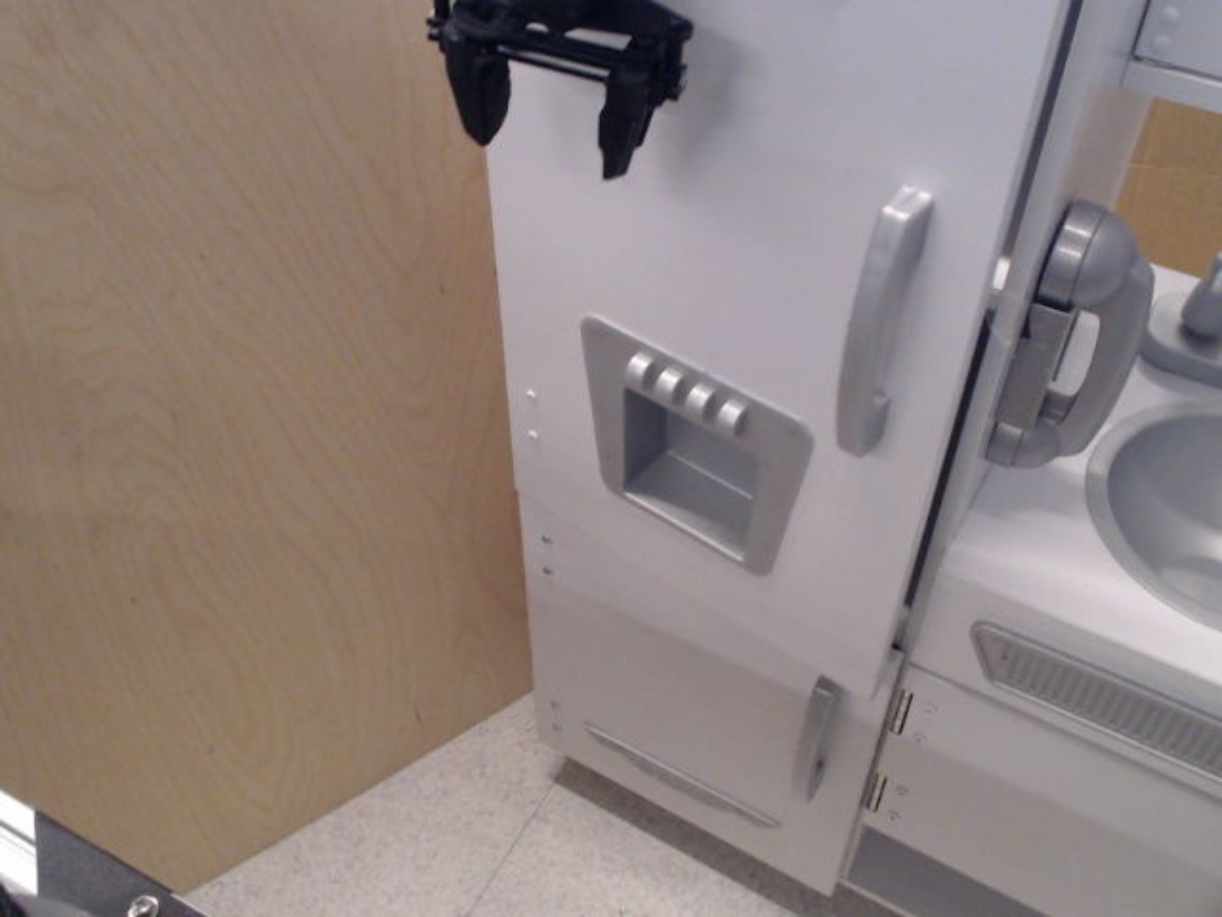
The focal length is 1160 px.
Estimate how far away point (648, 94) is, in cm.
43.5
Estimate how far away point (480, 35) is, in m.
0.44
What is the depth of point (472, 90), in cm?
45.2
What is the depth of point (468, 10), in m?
0.44
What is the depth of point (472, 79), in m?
0.45
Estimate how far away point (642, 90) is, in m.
0.43
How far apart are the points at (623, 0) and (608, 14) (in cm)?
1.0
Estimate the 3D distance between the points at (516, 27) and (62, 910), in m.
0.34
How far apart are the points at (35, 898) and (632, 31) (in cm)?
32.6
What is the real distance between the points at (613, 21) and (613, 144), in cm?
4.8
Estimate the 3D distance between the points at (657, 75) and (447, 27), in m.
0.08
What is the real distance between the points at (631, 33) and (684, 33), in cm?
1.9
